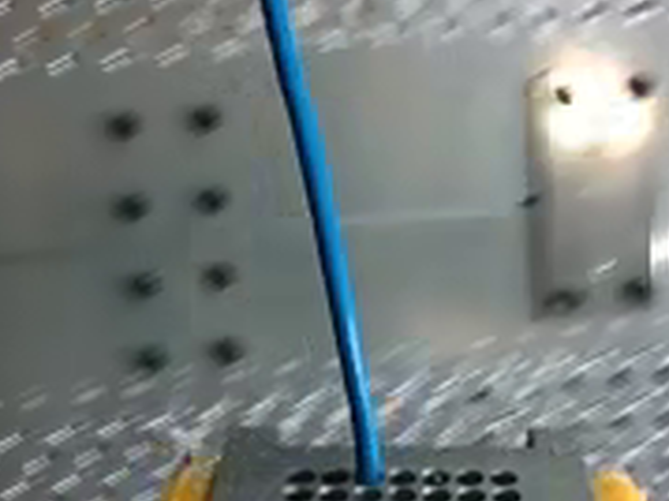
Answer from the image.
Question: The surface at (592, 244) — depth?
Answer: 0.454 m

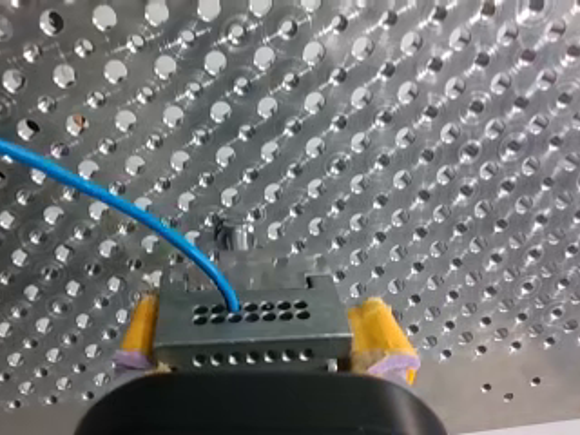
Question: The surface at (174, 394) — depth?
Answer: 0.079 m

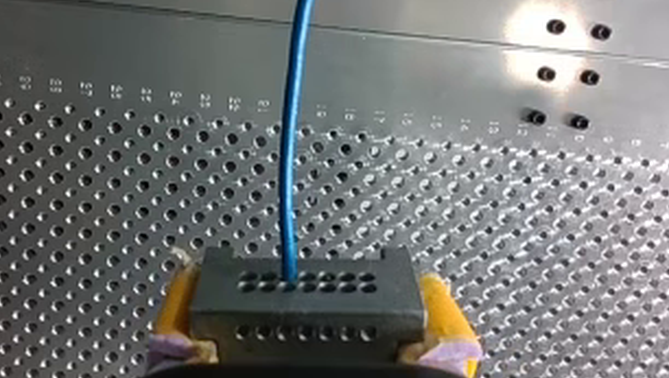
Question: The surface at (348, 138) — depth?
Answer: 0.456 m

